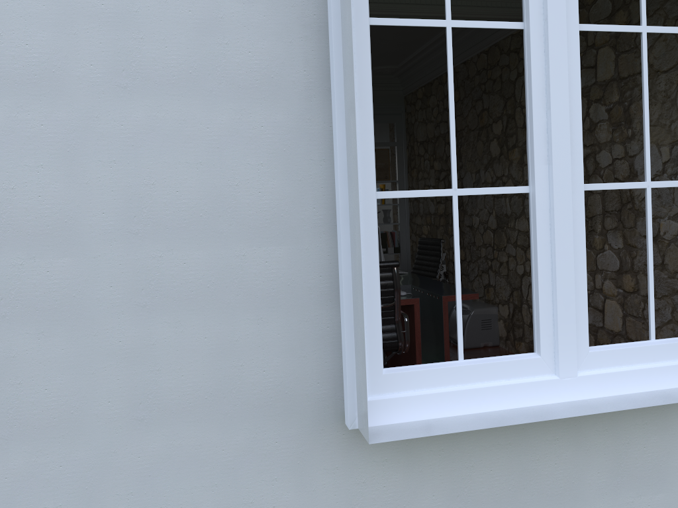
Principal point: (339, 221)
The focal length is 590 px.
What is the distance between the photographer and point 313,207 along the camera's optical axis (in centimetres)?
191

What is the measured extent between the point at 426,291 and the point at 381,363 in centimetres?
248

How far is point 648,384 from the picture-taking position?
2043 millimetres

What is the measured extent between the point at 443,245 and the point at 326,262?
16.1ft

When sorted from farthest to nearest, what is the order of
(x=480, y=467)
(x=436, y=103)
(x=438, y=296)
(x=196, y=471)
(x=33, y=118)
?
(x=436, y=103), (x=438, y=296), (x=480, y=467), (x=196, y=471), (x=33, y=118)

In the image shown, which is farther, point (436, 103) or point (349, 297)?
point (436, 103)

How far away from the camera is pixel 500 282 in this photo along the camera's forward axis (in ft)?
17.7

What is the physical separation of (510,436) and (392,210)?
21.1ft

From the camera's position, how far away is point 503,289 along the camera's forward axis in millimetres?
5349

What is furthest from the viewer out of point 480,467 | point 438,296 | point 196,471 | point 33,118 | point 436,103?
point 436,103

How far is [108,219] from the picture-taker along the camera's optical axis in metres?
1.77

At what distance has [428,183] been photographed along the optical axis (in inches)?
278

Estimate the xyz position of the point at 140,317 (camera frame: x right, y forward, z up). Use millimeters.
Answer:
(-610, 1799, -295)

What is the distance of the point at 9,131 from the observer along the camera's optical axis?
1710mm

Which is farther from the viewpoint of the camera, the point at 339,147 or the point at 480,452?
the point at 480,452

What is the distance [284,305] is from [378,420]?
1.52 feet

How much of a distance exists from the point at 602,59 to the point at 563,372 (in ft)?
8.77

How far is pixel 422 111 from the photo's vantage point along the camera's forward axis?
7.12 metres

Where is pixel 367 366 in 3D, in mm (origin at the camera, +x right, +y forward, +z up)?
(90, 1834, -456)

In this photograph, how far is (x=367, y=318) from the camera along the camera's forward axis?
183 cm

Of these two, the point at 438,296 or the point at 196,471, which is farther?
the point at 438,296

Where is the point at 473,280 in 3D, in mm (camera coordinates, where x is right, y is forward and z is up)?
(1364, 5964, -606)

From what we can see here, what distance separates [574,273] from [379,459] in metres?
0.91
